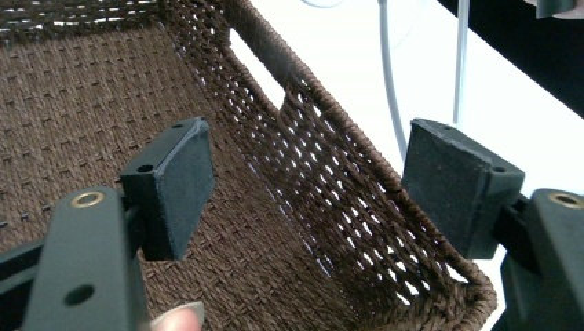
How far off is pixel [117, 13] from whoever took this picture?
Close to 12.1 inches.
Estimate the camera's range to pixel [382, 95].
Roughly 14.9 inches.
How much greater is the camera distance to pixel [372, 47] than to pixel [426, 264]?
Looks like 11.2 inches.
is the camera less than 20 inches away from pixel [305, 203]
Yep.
how much further is pixel [532, 108] than pixel [441, 200] from the cam
14.6 inches, approximately.
Estimate the real-world distance between pixel [382, 95] and pixel [117, 13].
12.3 inches or so.
How far would I have to move to get from pixel [305, 203] to pixel [372, 47] in a straight line?
About 12.2 inches apart.
